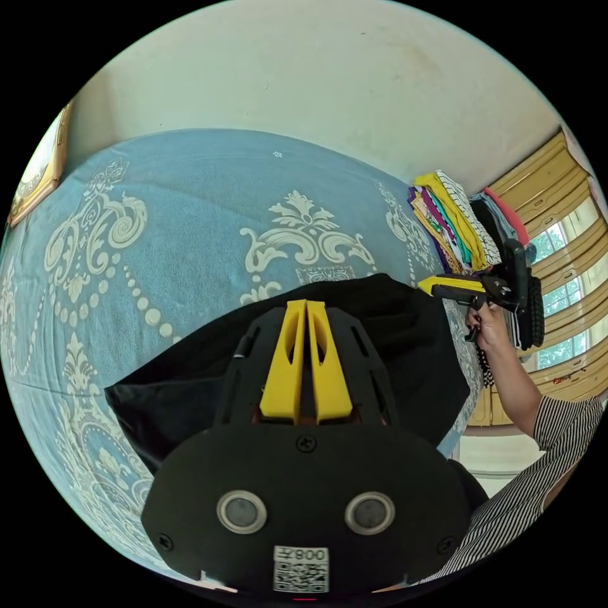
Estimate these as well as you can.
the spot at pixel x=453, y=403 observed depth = 458 mm
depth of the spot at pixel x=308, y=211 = 428 mm
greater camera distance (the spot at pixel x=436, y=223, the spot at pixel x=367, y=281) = The spot at pixel x=436, y=223
